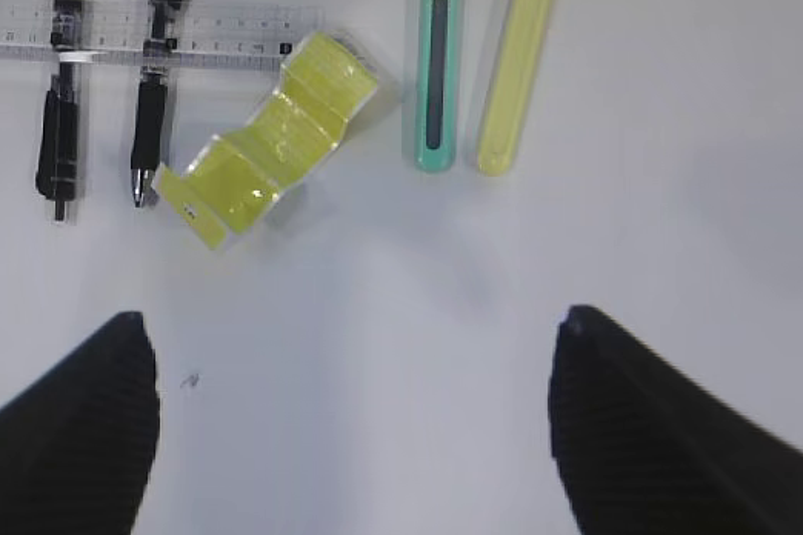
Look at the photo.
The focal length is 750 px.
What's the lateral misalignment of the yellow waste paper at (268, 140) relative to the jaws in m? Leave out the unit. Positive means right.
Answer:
-0.031
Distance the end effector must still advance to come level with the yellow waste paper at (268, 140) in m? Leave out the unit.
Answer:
0.208
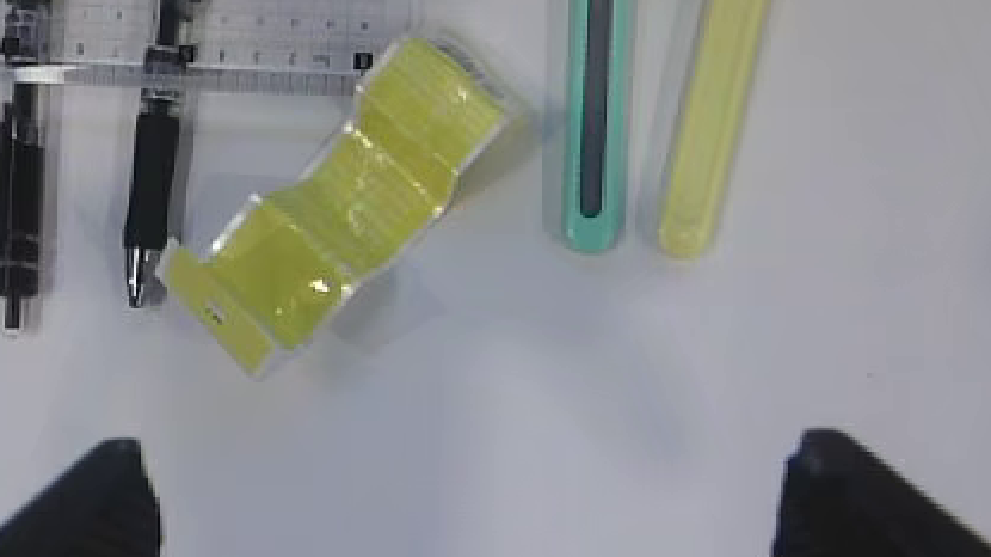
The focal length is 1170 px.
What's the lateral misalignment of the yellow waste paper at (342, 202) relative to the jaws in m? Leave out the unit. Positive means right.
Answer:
-0.029
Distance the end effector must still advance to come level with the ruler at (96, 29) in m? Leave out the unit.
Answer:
0.236
